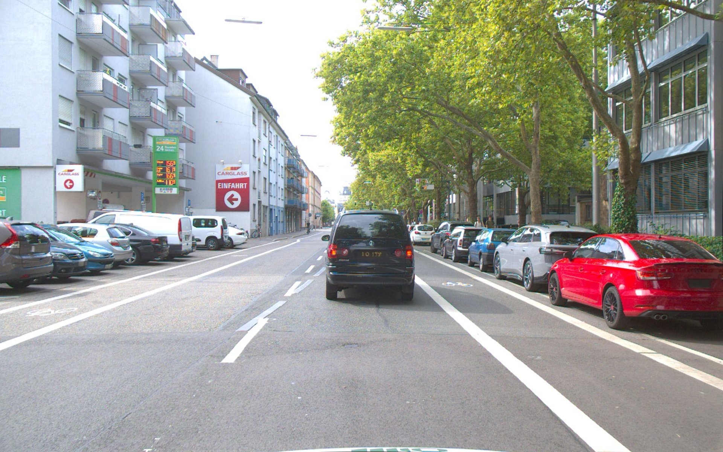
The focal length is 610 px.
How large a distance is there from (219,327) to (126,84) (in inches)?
1346

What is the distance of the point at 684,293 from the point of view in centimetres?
858

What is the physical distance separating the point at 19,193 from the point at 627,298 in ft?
93.7

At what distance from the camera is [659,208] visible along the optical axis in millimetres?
26491

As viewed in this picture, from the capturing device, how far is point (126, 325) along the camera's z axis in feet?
29.6

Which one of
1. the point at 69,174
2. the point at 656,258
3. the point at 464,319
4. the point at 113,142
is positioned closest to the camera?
the point at 656,258

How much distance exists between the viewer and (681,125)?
2445 cm

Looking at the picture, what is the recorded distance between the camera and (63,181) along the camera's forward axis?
29028 mm

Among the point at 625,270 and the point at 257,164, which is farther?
the point at 257,164

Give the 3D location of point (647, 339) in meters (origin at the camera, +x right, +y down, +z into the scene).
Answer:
(3.86, 1.54, 8.40)

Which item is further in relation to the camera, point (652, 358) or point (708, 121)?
point (708, 121)

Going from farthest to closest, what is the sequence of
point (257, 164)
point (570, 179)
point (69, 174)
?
point (257, 164) → point (570, 179) → point (69, 174)

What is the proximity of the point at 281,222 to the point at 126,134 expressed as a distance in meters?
40.3

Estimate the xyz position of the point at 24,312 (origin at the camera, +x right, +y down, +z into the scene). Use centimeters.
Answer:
(-607, 152, 1076)

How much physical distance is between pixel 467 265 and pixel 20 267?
14.3m

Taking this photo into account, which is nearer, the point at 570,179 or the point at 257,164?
the point at 570,179

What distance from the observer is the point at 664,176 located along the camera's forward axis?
2624cm

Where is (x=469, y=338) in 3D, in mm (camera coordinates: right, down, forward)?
(1362, 1480, 8115)

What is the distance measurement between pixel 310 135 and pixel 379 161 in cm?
1130

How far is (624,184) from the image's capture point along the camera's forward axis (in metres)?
21.7

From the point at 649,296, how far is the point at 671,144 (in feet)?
62.4

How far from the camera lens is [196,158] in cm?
5460

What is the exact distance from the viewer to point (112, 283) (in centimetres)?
1591
